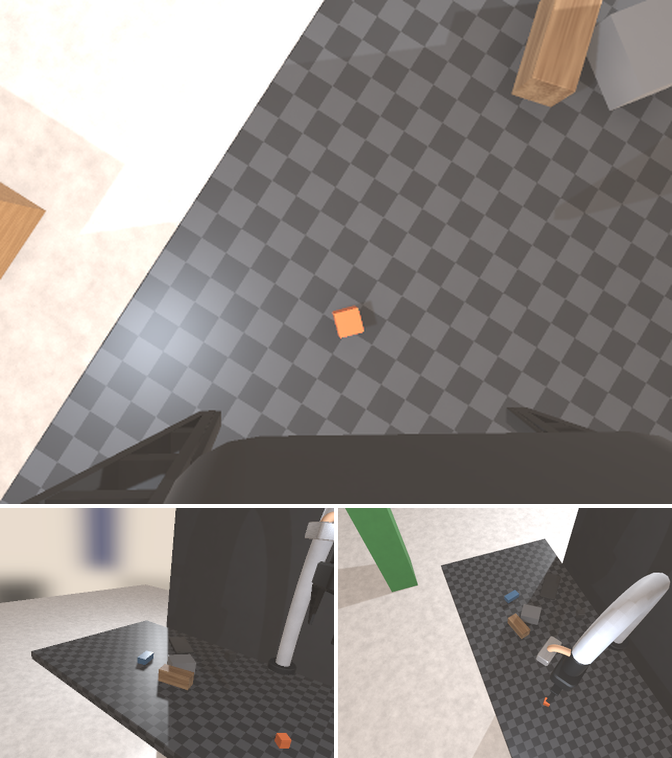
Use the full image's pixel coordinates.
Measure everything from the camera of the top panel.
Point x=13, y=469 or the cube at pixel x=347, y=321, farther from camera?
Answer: point x=13, y=469
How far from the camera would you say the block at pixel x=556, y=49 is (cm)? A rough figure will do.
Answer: ~39 cm
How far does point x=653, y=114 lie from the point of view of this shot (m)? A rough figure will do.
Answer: ~0.44 m
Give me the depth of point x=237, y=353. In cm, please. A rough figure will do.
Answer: ~39 cm
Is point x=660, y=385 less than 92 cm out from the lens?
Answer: yes
